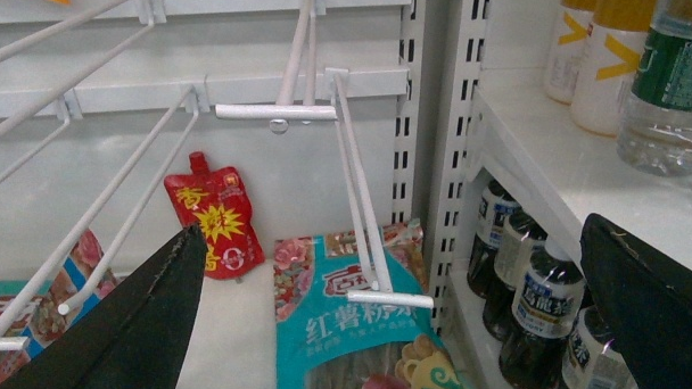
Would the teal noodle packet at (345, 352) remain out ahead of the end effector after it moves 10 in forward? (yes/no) no
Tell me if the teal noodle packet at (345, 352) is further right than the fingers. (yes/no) no
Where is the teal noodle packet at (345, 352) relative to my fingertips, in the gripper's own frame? left 0.5 in, down 13.5 in and forward 8.4 in
